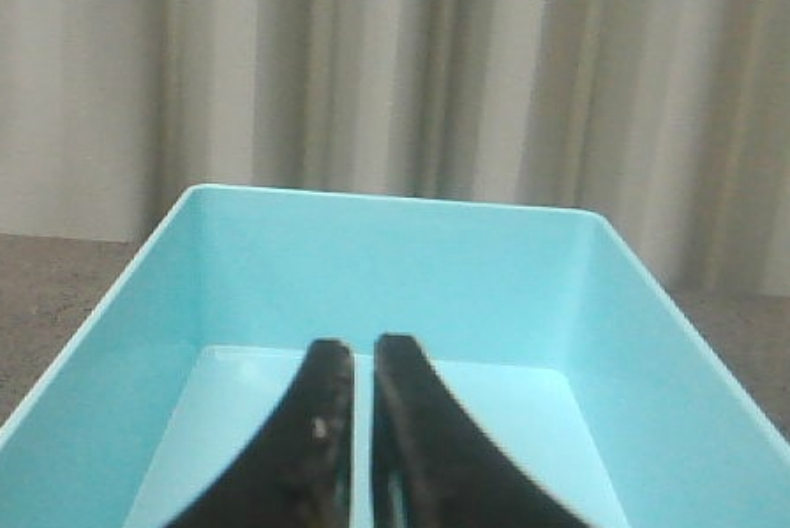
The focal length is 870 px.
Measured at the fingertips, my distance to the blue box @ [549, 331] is 42.0 cm.
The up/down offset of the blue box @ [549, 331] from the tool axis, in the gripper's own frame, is 18.6 cm down.
